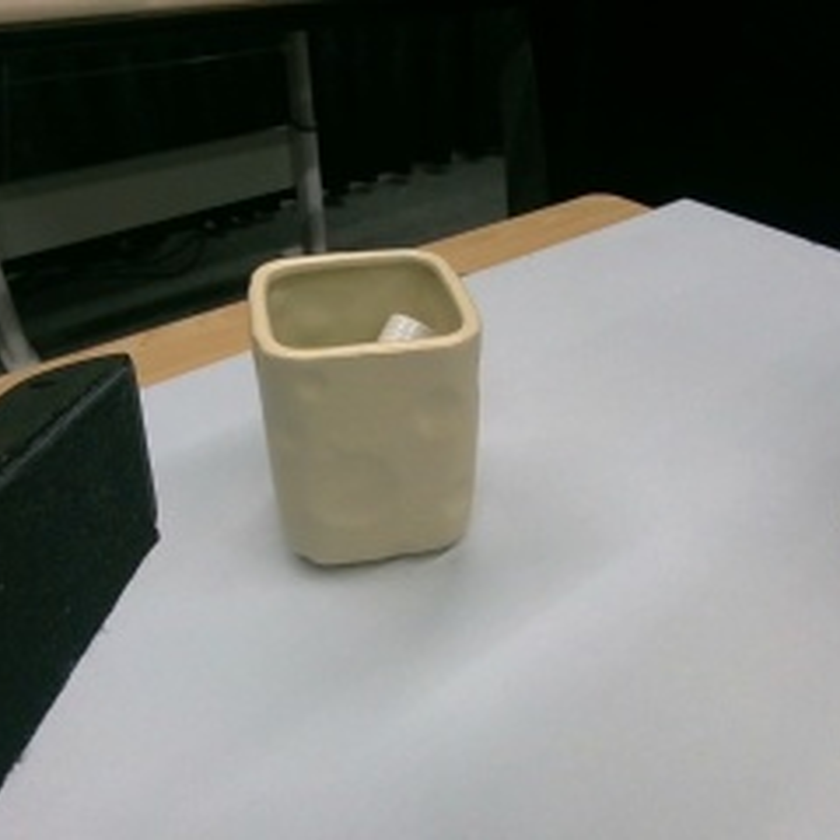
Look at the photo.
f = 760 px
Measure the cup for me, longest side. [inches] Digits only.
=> 5.0
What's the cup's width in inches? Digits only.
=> 3.2
